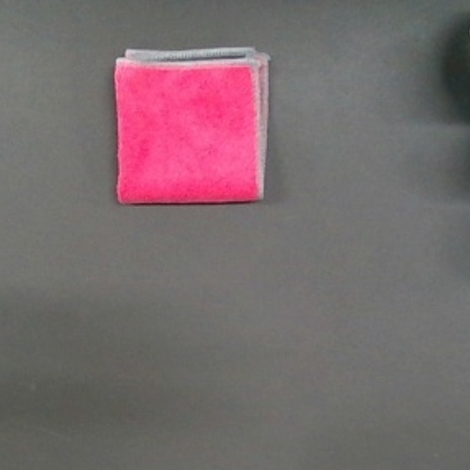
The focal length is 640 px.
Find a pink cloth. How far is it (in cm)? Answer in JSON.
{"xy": [194, 105], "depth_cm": 51.2}
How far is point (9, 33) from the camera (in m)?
0.524
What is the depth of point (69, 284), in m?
0.572
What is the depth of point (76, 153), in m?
0.543
